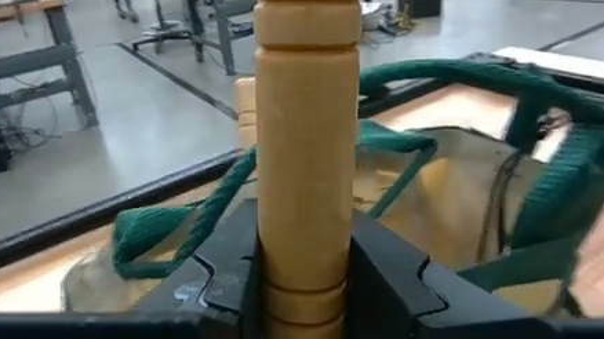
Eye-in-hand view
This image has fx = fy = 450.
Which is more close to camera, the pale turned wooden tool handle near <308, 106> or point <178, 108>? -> The pale turned wooden tool handle near <308, 106>.
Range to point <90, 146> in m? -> Roughly 2.60 metres.
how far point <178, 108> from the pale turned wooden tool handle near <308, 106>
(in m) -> Roughly 3.10 metres.
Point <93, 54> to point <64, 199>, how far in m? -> Roughly 2.84 metres.
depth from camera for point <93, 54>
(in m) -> Roughly 4.41 metres.
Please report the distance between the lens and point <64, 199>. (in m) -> Roughly 2.13 metres.
